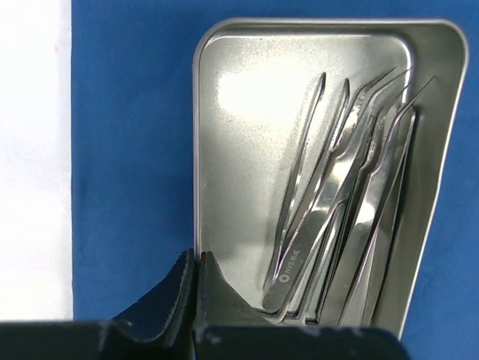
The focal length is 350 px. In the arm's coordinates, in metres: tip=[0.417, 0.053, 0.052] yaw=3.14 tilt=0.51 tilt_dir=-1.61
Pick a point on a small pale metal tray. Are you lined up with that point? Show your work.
Small pale metal tray: pixel (257, 66)
Spot straight below the gripper: (202, 243)
Gap right in the image ≈ 0.023 m
Gap up in the image ≈ 0.076 m
Image right, in the arm's axes = (cos(yaw), sin(yaw)) = (cos(3.14), sin(3.14)) = (-1.000, 0.002)
Image up, in the arm's axes = (-sin(yaw), cos(yaw)) = (-0.002, -1.000)
Move = gap right × image right + gap up × image up = 0.023 × (-1.000, 0.002) + 0.076 × (-0.002, -1.000) = (-0.023, -0.076) m
Target = tip + move = (0.417, 0.053) + (-0.023, -0.076) = (0.394, -0.023) m
Distance to move = √((-0.023)² + (-0.076)²) = 0.079 m
Lined up (within 0.02 m)? 0.079 ≥ 0.02, so no
